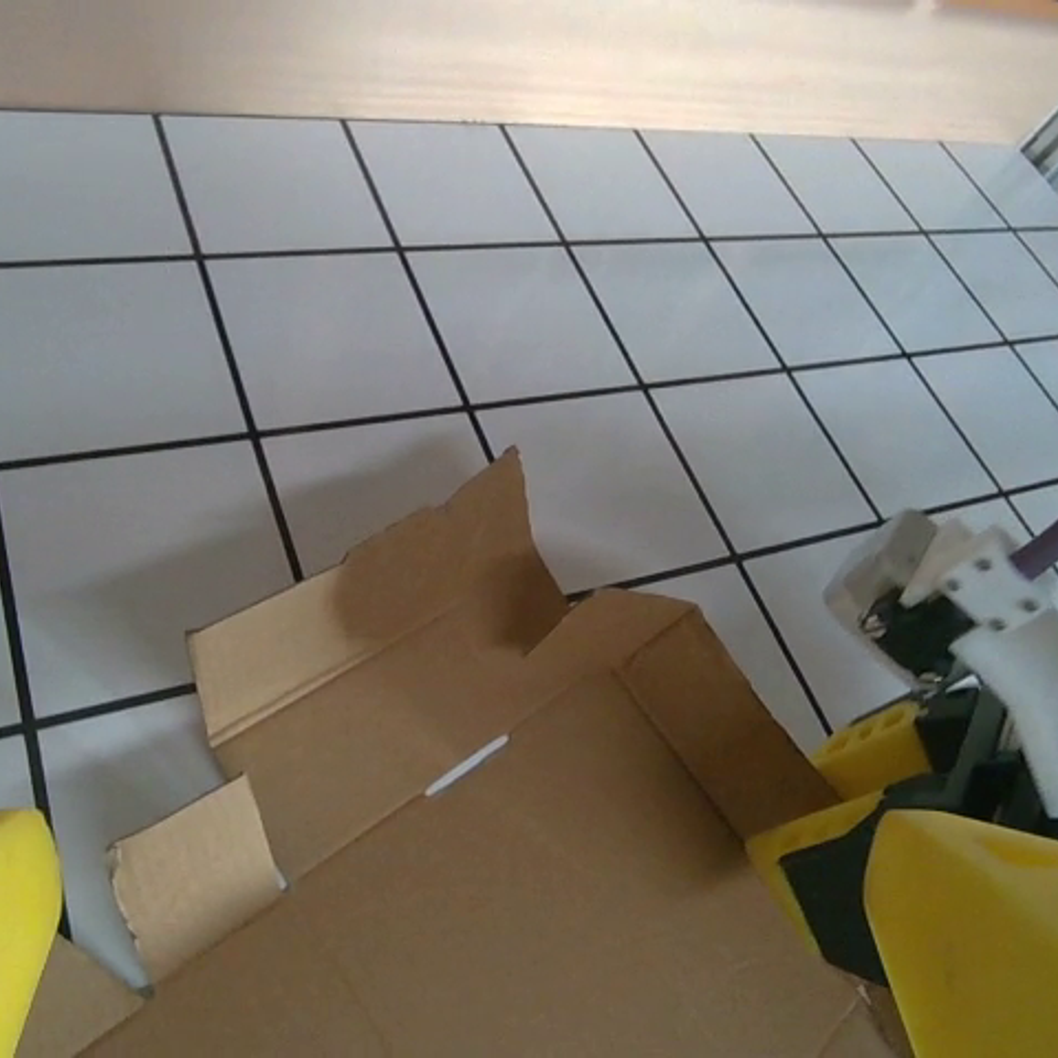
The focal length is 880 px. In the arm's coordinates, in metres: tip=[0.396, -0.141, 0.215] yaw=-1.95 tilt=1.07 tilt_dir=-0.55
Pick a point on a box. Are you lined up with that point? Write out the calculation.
Box: at (468, 847)
Where the gripper would land if lowered straight down: (245, 1009)
Offset right in the picture ≈ 0.070 m
Offset up in the picture ≈ 0.052 m
Picture right, in the arm's axes = (cos(yaw), sin(yaw)) = (cos(-1.95), sin(-1.95)) = (-0.370, -0.929)
Picture up, in the arm's axes = (-sin(yaw), cos(yaw)) = (0.929, -0.370)
Move = offset right × picture right + offset up × picture up = 0.070 × (-0.370, -0.929) + 0.052 × (0.929, -0.370) = (0.022, -0.084) m
Target = tip + move = (0.396, -0.141) + (0.022, -0.084) = (0.418, -0.225) m
Length of the move = √(0.022² + (-0.084)²) = 0.087 m
Lined up (within 0.02 m)? 0.087 ≥ 0.02, so no
